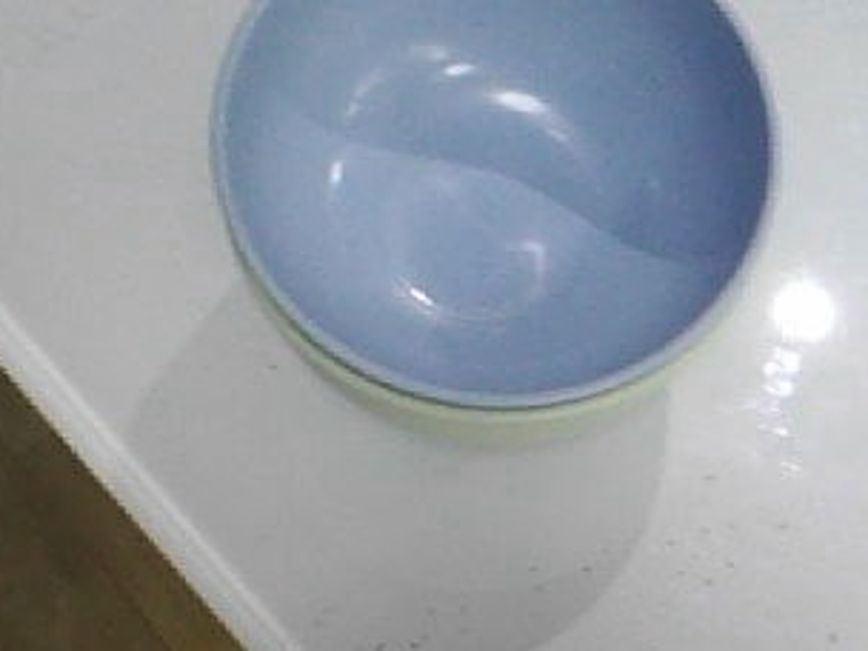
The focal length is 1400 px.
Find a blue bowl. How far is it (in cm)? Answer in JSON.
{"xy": [498, 135], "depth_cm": 38.7}
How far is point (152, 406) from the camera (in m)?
0.377
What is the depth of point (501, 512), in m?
0.369
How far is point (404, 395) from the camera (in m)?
0.320
